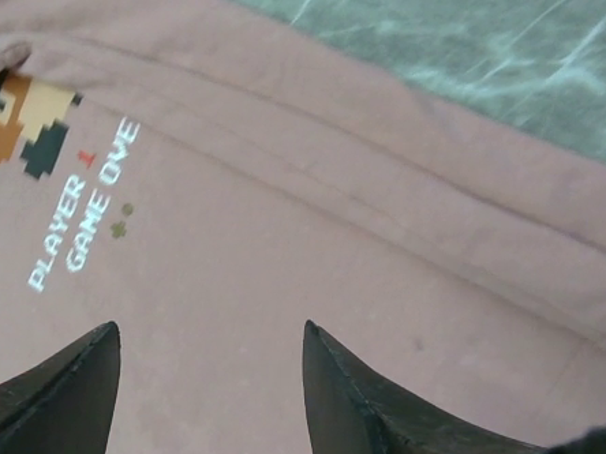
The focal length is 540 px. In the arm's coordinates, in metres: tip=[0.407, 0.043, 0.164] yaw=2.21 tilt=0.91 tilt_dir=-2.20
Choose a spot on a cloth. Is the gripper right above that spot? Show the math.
Cloth: at (45, 142)
Where the gripper would land: (319, 298)
Offset right in the image ≈ -0.179 m
Offset up in the image ≈ 0.097 m
Image right, in the arm's axes = (cos(yaw), sin(yaw)) = (cos(2.21), sin(2.21)) = (-0.597, 0.803)
Image up, in the arm's axes = (-sin(yaw), cos(yaw)) = (-0.803, -0.597)
Move = offset right · image right + offset up · image up = -0.179 · (-0.597, 0.803) + 0.097 · (-0.803, -0.597) = (0.029, -0.202) m
Goal = tip + move = (0.407, 0.043) + (0.029, -0.202) = (0.436, -0.159) m
Distance to move = √(0.029² + (-0.202)²) = 0.204 m
Lined up (within 0.02 m)? 0.204 ≥ 0.02, so no
